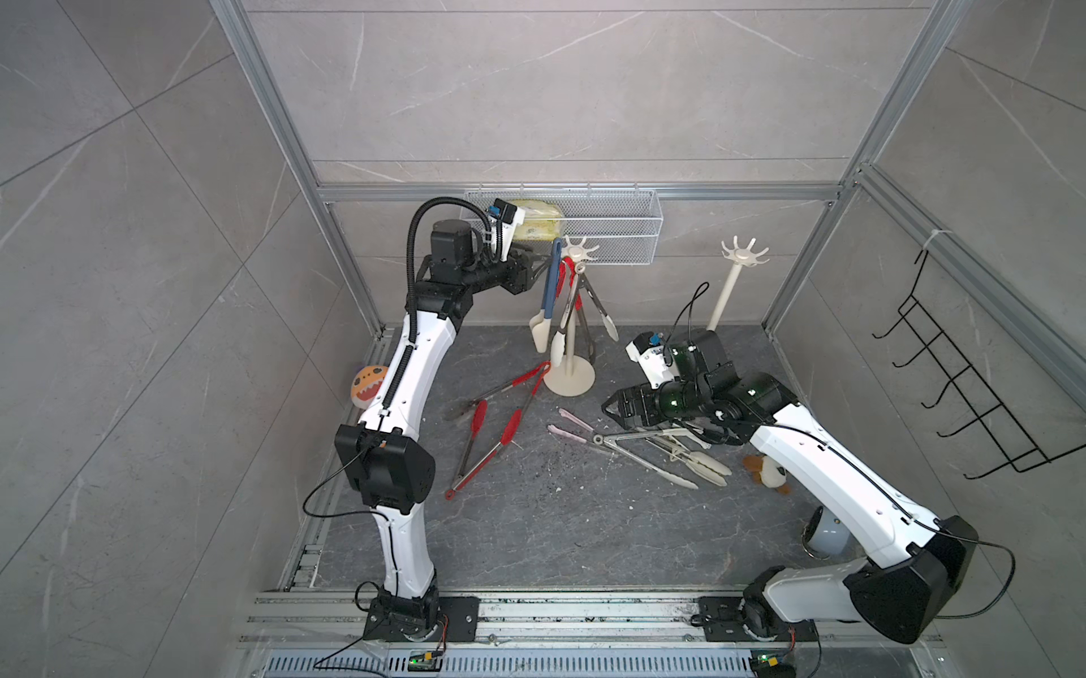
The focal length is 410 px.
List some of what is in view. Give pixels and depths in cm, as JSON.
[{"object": "red silicone tip tongs", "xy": [512, 427], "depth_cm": 94.7}]
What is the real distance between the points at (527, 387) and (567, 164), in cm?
54.5
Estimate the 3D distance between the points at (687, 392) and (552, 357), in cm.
36.2
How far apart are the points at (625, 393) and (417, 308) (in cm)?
33.6
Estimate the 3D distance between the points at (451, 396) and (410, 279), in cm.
54.1
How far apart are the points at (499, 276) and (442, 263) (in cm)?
10.9
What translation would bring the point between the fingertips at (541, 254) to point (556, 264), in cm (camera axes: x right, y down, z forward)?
2.8, 1.3, 2.1
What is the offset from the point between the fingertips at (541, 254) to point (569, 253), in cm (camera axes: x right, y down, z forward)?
5.4, -0.6, 2.1
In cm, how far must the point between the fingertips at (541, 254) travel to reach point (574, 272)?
7.0
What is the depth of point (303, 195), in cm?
91.8
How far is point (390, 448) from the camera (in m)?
0.485
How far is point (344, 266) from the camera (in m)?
1.070
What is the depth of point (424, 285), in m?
0.607
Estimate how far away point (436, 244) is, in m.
0.600
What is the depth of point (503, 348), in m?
1.177
